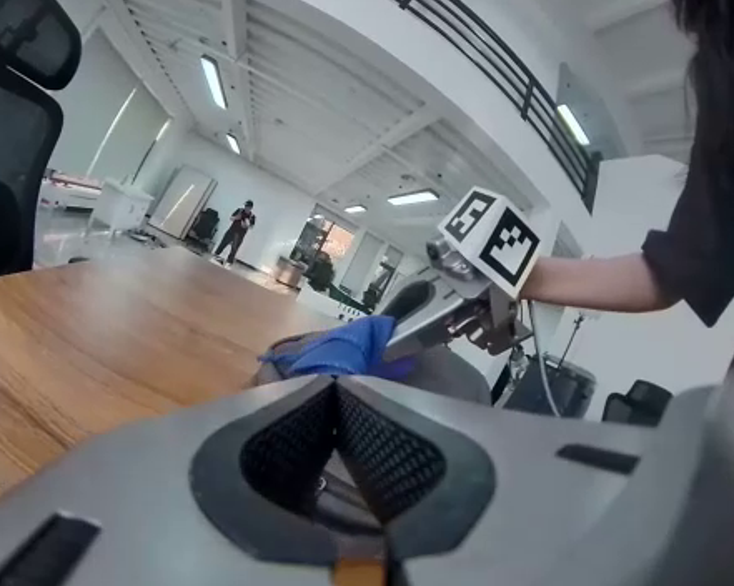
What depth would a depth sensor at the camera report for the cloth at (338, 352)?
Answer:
About 204mm
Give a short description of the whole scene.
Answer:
A gripper is held near a wooden table, with blue fabric and a second gripper-like device just ahead of it. A person's arm reaches in from the right. Behind them is a bright, white-walled room with ceiling lights, a railing above and someone standing in the distance.
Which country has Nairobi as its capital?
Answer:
Kenya
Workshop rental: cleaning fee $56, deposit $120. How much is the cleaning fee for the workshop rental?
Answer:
The cleaning fee is $56.
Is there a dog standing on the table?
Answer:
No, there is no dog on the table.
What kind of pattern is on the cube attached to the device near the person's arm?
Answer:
It has black and white square marker patterns on its faces.
